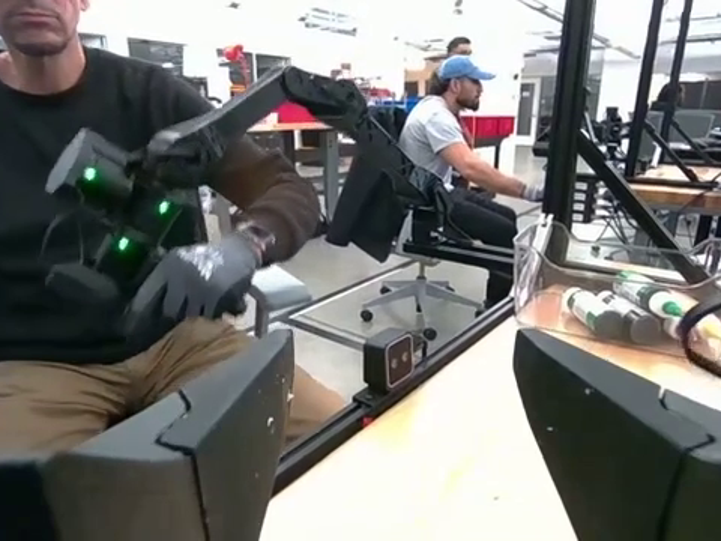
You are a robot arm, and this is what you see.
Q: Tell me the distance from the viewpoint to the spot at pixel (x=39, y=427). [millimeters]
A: 598mm
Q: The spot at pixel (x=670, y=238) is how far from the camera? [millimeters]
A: 660mm
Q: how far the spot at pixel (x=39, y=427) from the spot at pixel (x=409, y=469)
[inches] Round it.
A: 19in
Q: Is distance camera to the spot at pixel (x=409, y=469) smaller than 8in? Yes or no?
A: no
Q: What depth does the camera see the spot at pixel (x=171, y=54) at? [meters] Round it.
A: 3.80m
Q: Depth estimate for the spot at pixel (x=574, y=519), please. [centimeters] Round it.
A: 8cm
